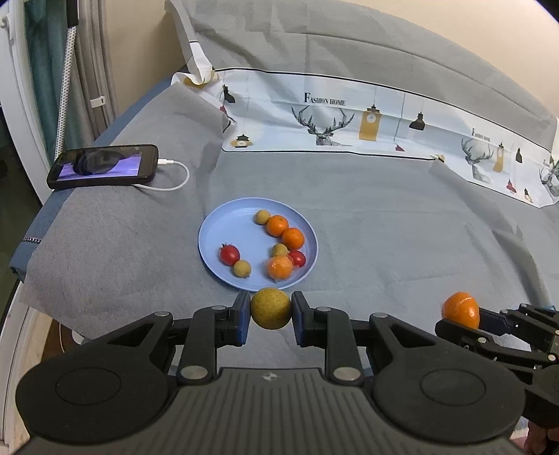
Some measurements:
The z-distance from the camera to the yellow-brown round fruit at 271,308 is 5.0 in.
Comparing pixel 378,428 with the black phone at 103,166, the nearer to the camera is pixel 378,428.
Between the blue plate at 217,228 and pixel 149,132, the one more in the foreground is pixel 149,132.
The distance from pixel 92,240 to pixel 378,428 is 11.4 in.
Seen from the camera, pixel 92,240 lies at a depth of 9.1 in.
